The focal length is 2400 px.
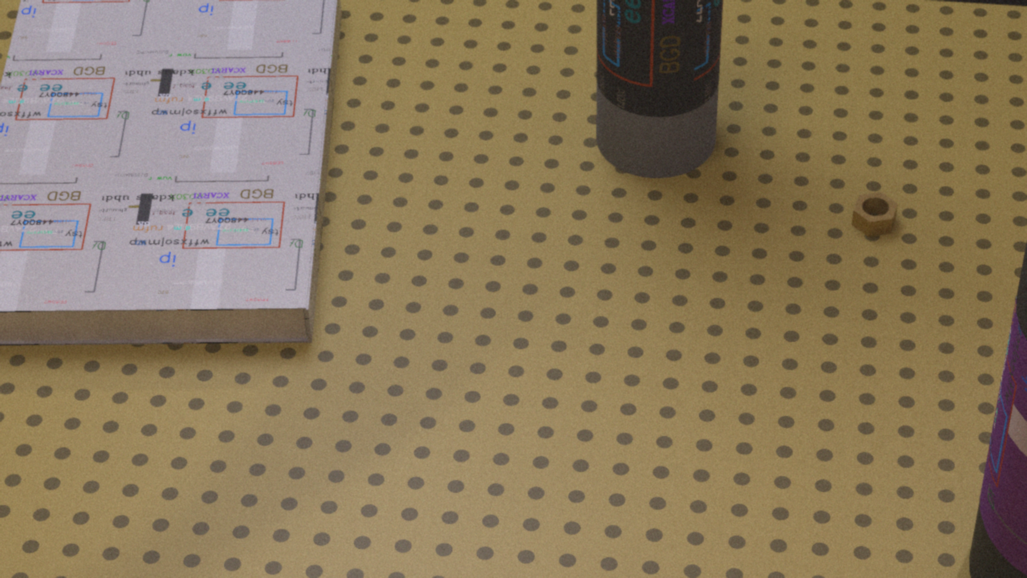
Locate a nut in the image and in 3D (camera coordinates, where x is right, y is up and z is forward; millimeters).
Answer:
[875, 206], at (175, 40, 1162)

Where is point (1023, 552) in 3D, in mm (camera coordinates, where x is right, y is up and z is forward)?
(202, -104, 952)

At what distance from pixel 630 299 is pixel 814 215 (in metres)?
0.106

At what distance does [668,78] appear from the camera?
3.740ft

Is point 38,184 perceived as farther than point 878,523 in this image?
Yes

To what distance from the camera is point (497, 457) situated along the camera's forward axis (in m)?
1.060

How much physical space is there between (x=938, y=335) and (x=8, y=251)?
0.434 m

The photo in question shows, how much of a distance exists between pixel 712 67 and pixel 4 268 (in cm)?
34.7

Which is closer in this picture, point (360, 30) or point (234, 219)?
point (234, 219)

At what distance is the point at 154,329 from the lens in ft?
3.638

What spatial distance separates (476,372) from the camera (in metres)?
1.096

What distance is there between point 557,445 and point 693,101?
7.72 inches

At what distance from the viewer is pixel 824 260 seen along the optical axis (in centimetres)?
114.3

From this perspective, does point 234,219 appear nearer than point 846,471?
No

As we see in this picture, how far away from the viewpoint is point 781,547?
102.1 centimetres

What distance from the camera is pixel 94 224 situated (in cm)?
113.7

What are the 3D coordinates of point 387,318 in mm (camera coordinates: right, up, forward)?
(-59, -14, 1122)

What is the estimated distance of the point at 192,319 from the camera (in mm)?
1104
